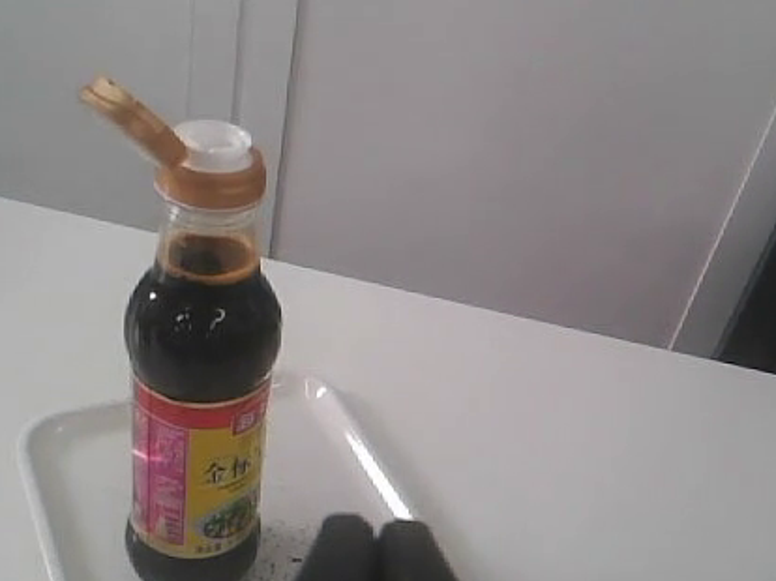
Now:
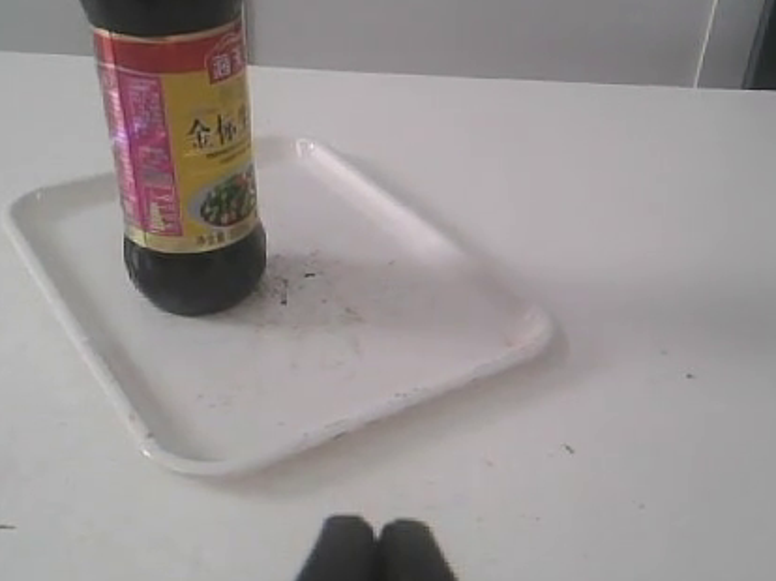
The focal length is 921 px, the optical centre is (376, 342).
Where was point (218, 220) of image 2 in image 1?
[218, 534]
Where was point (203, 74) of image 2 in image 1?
[227, 429]
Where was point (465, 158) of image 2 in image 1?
[462, 417]
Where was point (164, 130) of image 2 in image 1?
[182, 468]
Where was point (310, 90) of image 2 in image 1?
[327, 302]
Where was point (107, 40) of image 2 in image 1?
[146, 393]
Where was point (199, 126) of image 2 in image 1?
[216, 467]
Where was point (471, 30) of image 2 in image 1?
[492, 192]
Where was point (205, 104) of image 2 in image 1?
[224, 451]
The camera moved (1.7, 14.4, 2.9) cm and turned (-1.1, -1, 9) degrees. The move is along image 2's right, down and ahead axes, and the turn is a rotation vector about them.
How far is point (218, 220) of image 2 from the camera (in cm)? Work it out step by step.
Same point in image 1: (218, 534)
Lens distortion: small
Corrected for the turn = (218, 534) rotated by (1.1, 1, -9) degrees = (265, 536)
Parallax in y = 536 - 220 = 316 px
Pixels from centre = 536 - 342 = 194 px
Depth = (focal length * move down - pixels from centre * move ahead) / parallax = (921 * 14.4 - 194 * 2.9) / 316 = (13262.4 - 562.6) / 316 = 12699.8 / 316 = 40.2 cm
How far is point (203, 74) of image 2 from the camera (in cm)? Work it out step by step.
Same point in image 1: (227, 429)
Lens distortion: small
Corrected for the turn = (227, 429) rotated by (1.1, 1, -9) degrees = (258, 432)
Parallax in y = 432 - 74 = 358 px
Pixels from centre = 432 - 342 = 90 px
Depth = (focal length * move down - pixels from centre * move ahead) / parallax = (921 * 14.4 - 90 * 2.9) / 358 = (13262.4 - 261) / 358 = 13001.4 / 358 = 36.3 cm
